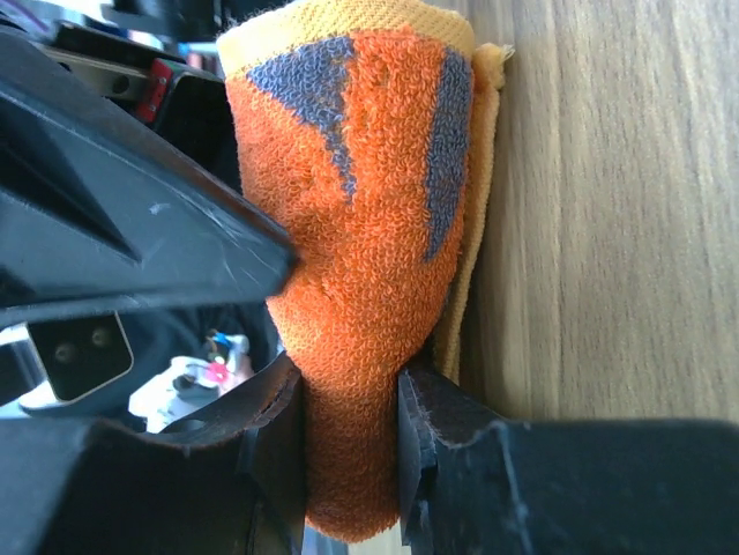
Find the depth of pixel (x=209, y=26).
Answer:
~36.0 centimeters
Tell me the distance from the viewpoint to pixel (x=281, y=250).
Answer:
~9.3 centimeters
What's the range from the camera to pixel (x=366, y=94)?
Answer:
~8.9 centimeters
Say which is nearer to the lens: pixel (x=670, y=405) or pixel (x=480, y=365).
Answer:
pixel (x=670, y=405)
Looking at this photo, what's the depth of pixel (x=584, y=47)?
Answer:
~7.3 centimeters
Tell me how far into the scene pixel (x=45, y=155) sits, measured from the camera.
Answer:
~9.3 centimeters
